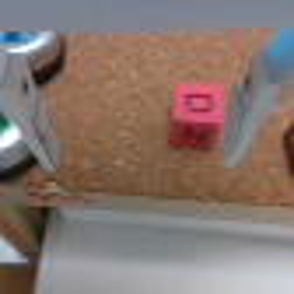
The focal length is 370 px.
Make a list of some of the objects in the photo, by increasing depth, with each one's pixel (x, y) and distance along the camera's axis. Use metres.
- red letter block: [197, 110], 0.254 m
- silver round button: [47, 50], 0.274 m
- white drawer: [85, 250], 0.346 m

